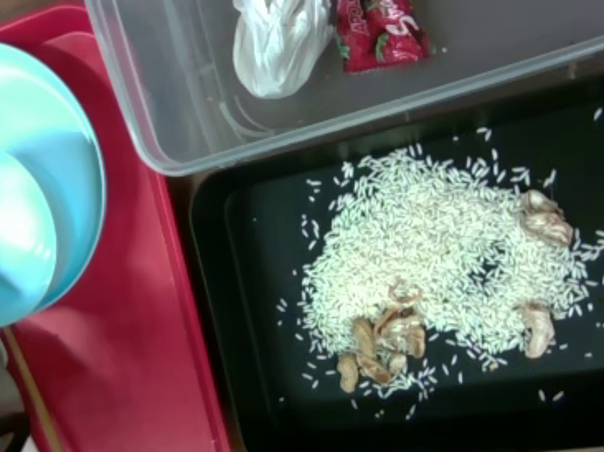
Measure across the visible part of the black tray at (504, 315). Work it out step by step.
Physical size ≈ 19.4 cm
Edges: (462, 113), (532, 449)
Size in pixels = √((532 − 462)² + (449 − 113)²) = 343 px
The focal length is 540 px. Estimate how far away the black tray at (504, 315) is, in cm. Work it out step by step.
Depth = focal length × physical size ÷ size in pixels = 540 × 19.4 ÷ 343 = 30.5 cm
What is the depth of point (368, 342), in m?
0.33
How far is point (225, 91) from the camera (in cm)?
32.7
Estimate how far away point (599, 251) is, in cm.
29.2
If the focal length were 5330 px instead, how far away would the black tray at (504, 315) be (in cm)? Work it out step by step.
Depth = focal length × physical size ÷ size in pixels = 5330 × 19.4 ÷ 343 = 301.5 cm
